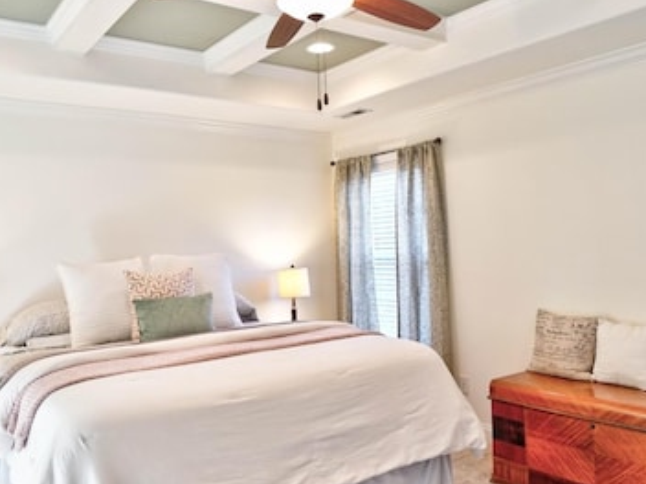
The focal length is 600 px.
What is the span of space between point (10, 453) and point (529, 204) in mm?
3298

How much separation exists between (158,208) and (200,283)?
94 cm

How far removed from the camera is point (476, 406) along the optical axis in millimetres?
4347

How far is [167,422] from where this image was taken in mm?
2138

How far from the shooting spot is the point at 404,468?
2.93 meters

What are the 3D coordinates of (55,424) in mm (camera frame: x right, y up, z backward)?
(-945, -644, -2041)

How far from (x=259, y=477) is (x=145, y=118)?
115 inches

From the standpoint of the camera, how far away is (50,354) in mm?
2846

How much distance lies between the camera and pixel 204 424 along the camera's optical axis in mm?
2221

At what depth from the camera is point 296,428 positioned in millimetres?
2467

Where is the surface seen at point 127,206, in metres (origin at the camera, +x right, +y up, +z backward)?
(-1.43, 0.26, -4.23)

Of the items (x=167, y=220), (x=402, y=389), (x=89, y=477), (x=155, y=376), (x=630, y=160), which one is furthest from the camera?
(x=167, y=220)

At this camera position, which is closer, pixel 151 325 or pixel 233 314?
pixel 151 325

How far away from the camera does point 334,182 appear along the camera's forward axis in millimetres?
5421

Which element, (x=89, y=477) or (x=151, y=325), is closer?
(x=89, y=477)

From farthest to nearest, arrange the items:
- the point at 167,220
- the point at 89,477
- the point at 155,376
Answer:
the point at 167,220, the point at 155,376, the point at 89,477

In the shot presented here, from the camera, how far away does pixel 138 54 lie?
3700 mm

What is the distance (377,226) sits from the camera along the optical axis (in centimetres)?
503

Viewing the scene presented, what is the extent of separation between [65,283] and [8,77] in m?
1.24

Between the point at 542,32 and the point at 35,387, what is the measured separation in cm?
298

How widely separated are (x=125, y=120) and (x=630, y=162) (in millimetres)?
3274

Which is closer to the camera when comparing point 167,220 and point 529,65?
point 529,65

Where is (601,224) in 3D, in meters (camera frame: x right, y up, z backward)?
(1.62, 0.10, -3.67)
